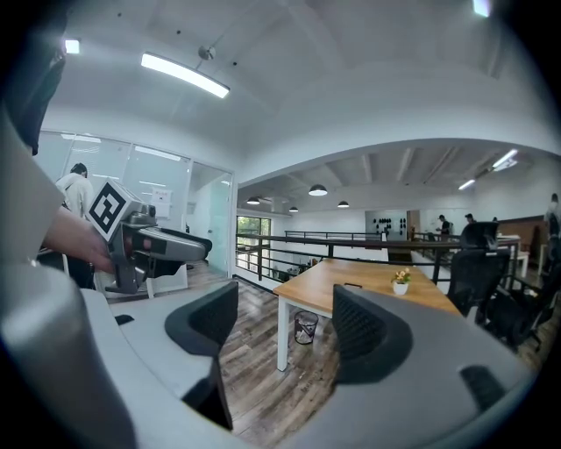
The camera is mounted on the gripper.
does the spot at pixel (401, 169) exceed 2 meters in distance from the camera
(yes/no) Yes.
Locate the wastebasket with one point. (307, 326)
Range to the spot at pixel (232, 120)? (Unit: meters) Number only. 2.48
